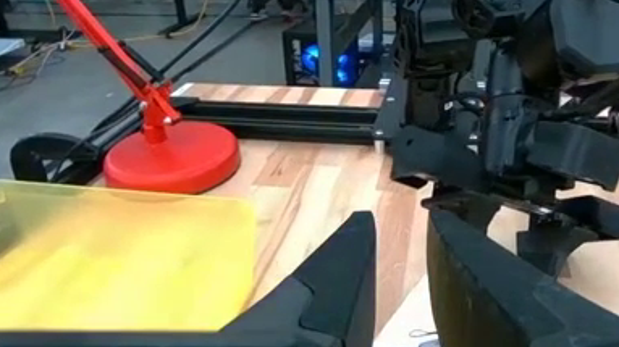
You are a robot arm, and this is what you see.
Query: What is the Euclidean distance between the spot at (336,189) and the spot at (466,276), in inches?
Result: Straight line: 19 in.
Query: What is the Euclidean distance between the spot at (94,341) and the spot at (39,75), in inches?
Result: Straight line: 164 in.
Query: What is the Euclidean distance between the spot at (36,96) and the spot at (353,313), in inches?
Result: Straight line: 146 in.
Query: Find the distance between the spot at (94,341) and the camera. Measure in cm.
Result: The spot at (94,341) sits about 4 cm away.
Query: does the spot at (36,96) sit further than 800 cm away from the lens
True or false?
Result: False
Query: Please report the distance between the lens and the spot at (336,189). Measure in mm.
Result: Roughly 550 mm.
